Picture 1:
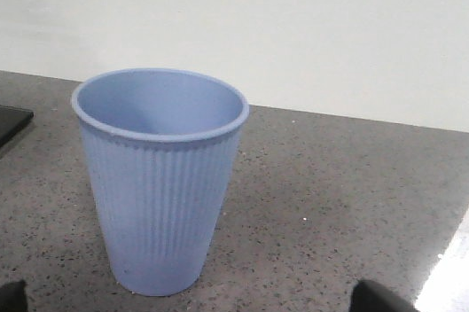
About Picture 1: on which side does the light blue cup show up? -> left
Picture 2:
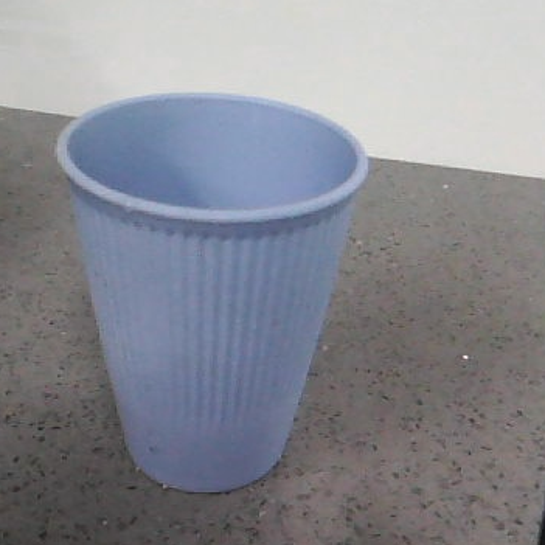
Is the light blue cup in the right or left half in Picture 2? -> left
